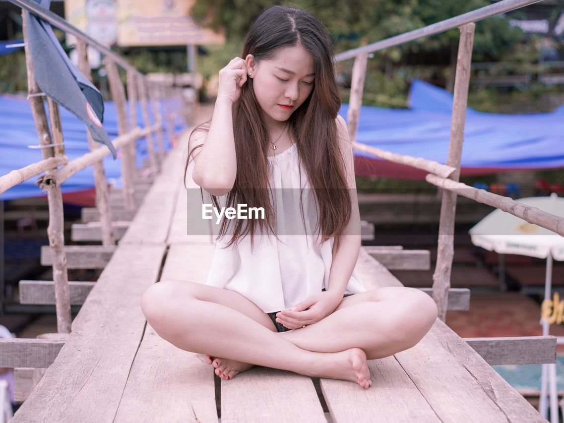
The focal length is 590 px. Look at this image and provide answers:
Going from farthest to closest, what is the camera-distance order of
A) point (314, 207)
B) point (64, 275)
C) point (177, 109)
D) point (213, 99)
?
point (213, 99) > point (177, 109) > point (64, 275) > point (314, 207)

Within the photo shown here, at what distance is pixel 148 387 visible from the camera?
1.30 metres

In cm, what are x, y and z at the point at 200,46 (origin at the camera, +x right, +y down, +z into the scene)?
(-197, -400, 1438)

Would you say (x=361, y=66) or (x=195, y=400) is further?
(x=361, y=66)

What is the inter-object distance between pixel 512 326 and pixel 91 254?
4412mm

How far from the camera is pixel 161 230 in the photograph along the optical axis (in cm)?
309

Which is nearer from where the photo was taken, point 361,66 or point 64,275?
point 64,275

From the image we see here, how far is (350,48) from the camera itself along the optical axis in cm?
925

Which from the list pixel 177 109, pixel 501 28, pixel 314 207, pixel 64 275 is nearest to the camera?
pixel 314 207

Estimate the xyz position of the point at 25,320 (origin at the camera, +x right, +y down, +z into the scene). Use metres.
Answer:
(-2.35, 1.00, 5.43)

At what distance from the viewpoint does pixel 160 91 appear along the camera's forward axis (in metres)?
7.93

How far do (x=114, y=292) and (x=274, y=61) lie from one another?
1.07 m

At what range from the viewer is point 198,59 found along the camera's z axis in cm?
1622

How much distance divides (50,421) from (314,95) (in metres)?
0.91

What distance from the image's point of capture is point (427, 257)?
2720 millimetres

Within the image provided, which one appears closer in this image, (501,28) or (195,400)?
(195,400)

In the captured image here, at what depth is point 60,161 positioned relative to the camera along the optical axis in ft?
6.62

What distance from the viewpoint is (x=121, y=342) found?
158 cm

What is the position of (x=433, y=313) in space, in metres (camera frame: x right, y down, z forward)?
(0.33, 0.22, 1.30)

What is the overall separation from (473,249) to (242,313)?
645 centimetres

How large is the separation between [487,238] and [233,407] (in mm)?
3337

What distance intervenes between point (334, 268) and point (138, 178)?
404 cm

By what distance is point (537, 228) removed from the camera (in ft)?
12.5
